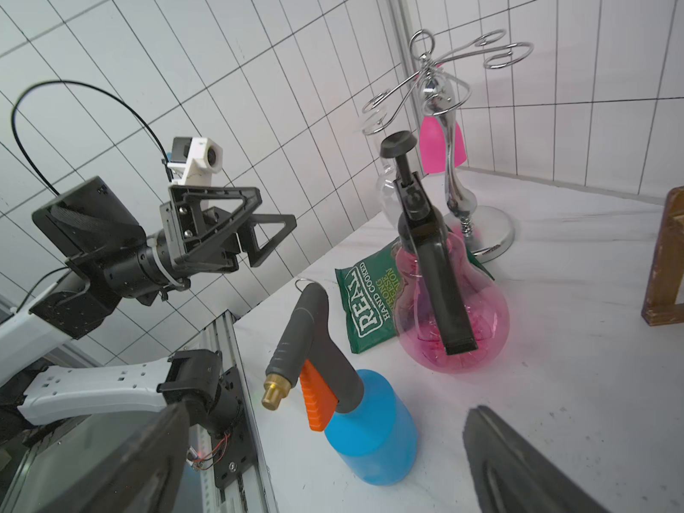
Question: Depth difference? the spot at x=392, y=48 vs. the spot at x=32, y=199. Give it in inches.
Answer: 10.0

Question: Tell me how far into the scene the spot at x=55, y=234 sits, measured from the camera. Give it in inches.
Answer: 9.3

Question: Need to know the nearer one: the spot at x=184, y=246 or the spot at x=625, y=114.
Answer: spot at x=184, y=246

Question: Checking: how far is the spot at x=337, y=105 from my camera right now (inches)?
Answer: 28.3

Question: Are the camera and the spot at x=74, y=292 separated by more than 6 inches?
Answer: yep

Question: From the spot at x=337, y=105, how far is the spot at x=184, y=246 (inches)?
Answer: 24.1

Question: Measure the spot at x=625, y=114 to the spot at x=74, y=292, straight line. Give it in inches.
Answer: 30.8

